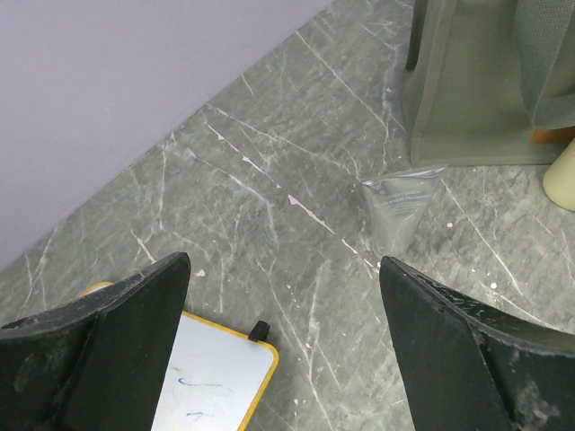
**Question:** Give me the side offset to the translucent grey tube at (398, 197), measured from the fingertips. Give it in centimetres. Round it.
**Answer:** 10 centimetres to the right

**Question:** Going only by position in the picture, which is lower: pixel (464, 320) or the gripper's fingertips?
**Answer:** Pixel (464, 320)

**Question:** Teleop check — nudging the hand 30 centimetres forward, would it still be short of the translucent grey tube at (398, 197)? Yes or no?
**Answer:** No

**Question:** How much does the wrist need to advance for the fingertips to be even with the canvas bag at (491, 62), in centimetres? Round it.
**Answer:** Approximately 27 centimetres

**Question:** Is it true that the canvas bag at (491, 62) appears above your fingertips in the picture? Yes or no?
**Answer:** Yes

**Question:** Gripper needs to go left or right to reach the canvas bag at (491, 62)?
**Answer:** Right

